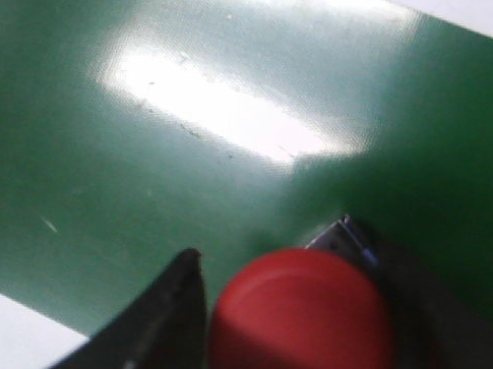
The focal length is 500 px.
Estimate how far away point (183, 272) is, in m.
0.098
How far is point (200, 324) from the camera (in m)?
0.109
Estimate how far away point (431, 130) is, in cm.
17.0
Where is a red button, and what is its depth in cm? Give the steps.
Location: (302, 334)
Edge pixels: (211, 326), (390, 326)
Apparent span = 390 - 211 = 179 px
True span ≈ 3.6 cm
Depth = focal length * true span / apparent span = 500 * 3.6 / 179 = 10.1 cm
